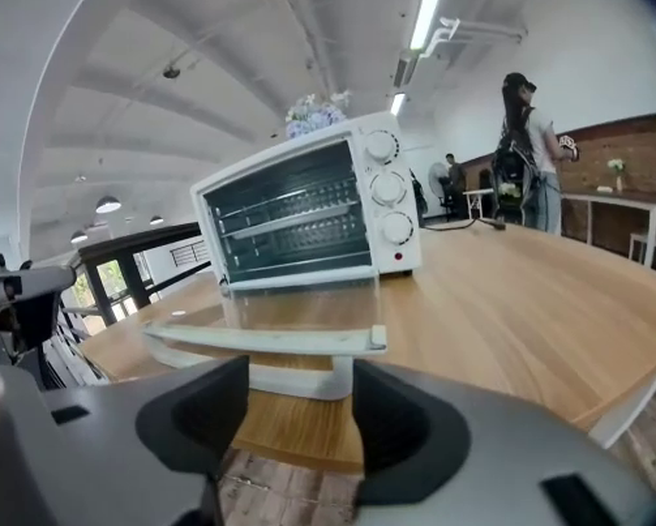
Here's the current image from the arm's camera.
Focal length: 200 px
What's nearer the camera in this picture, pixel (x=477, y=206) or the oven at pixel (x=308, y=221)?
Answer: Should be the oven at pixel (x=308, y=221).
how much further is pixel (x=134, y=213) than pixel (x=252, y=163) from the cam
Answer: Just about 4448 mm.
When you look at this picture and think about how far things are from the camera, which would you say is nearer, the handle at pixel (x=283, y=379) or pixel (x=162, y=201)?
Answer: Closer: the handle at pixel (x=283, y=379)
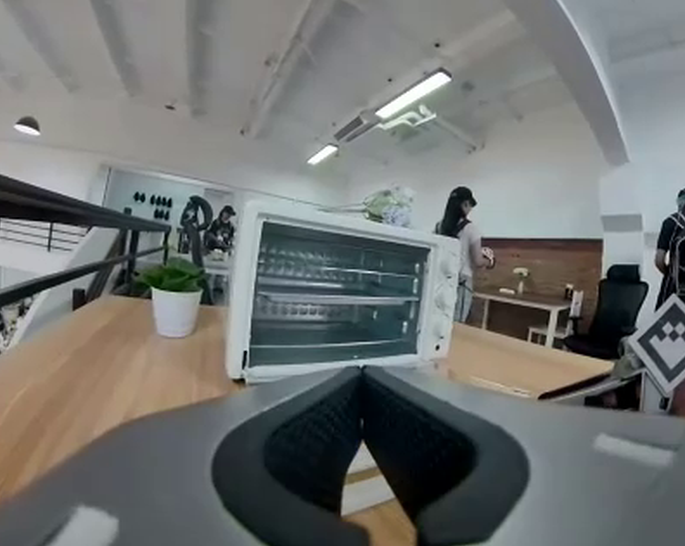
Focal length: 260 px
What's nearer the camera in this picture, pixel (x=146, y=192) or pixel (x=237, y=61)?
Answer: Should be pixel (x=237, y=61).
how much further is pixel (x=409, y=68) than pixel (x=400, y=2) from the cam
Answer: Just about 950 mm.
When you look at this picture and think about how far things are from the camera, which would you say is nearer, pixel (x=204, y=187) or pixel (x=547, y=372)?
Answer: Closer: pixel (x=547, y=372)
